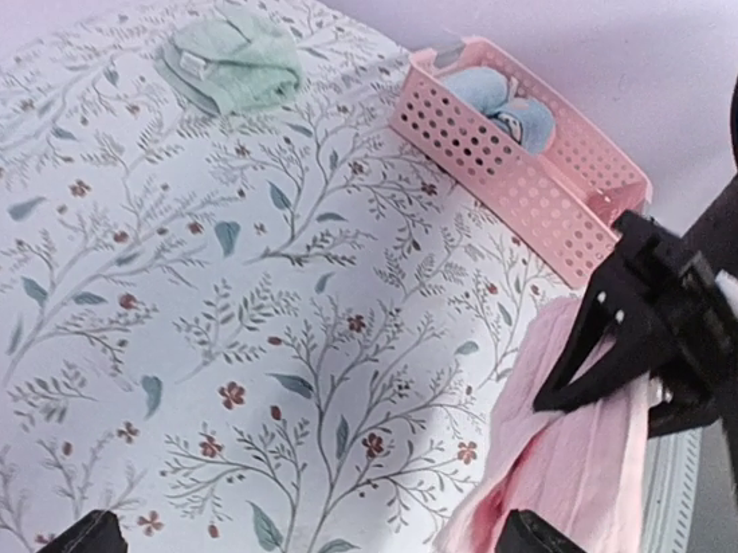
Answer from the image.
[request] Suppose the image is cut down the middle and the two halves trade places. Would the part of the sage green towel at column 235, row 62 then sit in the right-hand half?
[reply] yes
[request] To set a sponge in the opposite half of the image from the part of the sage green towel at column 235, row 62, should the robot put it in the right or left half?
[reply] right
